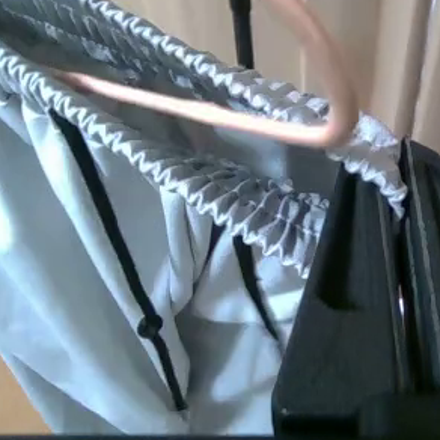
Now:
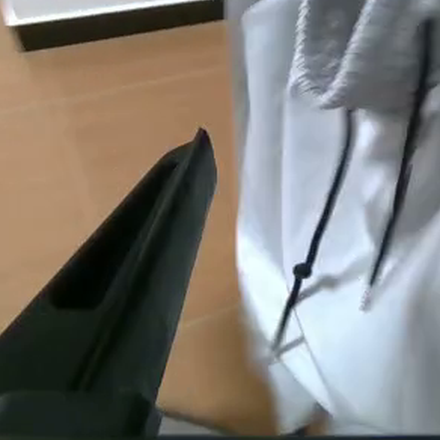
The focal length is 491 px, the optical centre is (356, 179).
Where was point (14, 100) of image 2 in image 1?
out of view
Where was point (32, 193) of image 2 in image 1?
out of view
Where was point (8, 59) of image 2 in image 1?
out of view
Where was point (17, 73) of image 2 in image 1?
out of view
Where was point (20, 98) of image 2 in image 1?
out of view
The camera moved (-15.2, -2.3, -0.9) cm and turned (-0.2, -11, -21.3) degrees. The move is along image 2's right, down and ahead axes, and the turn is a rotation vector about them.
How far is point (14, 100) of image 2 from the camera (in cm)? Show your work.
In image 1: out of view, so can't triangulate
Estimated depth: about 140.2 cm
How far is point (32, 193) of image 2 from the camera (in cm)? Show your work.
In image 1: out of view, so can't triangulate
Estimated depth: about 122.2 cm
